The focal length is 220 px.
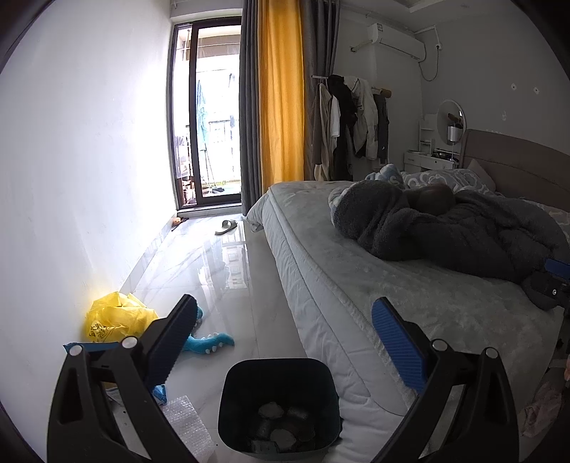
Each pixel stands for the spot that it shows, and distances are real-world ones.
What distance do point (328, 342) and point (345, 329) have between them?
0.057 m

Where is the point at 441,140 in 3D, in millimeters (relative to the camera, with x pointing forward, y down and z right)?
(1919, -1135, 1878)

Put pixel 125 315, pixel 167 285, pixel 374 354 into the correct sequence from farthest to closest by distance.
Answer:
pixel 167 285, pixel 125 315, pixel 374 354

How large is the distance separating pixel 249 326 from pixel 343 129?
5.643ft

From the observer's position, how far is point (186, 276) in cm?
119.7

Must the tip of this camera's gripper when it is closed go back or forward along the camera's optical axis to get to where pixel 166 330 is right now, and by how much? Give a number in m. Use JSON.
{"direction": "back", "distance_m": 0.054}

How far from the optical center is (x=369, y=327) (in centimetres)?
30.7

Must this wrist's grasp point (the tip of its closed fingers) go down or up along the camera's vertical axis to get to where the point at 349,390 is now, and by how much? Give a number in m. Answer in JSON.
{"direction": "down", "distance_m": 0.215}

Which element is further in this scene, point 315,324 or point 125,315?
point 125,315

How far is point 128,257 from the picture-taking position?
3.440ft

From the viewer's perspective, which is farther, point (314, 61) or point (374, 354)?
point (314, 61)

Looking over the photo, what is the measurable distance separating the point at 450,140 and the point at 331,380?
8.182 ft

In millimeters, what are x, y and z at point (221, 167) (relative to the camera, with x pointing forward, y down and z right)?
(2251, -752, -670)

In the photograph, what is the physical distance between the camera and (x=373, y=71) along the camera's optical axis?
182.2 centimetres

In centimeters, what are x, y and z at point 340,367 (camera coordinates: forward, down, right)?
(32.4, 22.8, 10.0)

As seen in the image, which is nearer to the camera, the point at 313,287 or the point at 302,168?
the point at 313,287

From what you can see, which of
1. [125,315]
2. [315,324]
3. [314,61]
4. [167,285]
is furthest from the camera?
[314,61]

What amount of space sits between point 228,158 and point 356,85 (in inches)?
60.47

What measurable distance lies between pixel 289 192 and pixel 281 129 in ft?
3.467

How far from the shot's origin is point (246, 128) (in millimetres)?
1760

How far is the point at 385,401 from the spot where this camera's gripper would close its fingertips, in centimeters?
23.8

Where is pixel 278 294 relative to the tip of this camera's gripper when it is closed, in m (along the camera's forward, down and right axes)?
(0.929, 0.251, -0.021)

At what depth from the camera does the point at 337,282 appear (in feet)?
1.408

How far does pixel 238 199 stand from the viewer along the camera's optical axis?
93.50 inches

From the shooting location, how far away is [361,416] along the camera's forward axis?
0.227m

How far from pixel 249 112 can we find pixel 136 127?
3.199 ft

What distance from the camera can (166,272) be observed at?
1.228m
